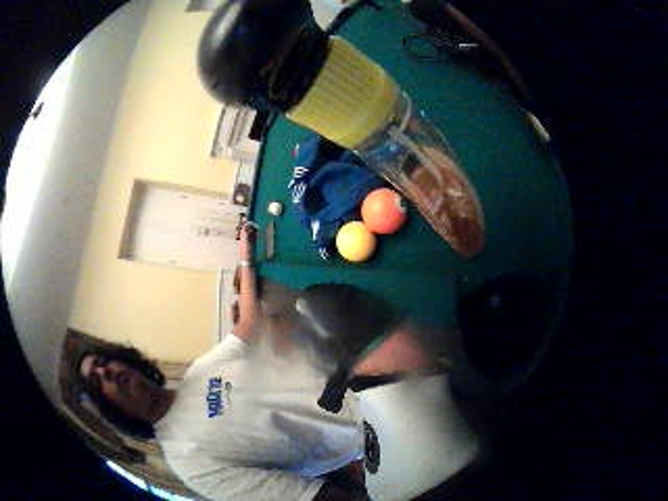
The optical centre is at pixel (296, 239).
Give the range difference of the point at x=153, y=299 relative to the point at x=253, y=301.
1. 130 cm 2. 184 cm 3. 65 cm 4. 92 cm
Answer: 1.
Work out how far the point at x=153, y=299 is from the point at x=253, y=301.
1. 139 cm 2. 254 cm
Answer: 2.
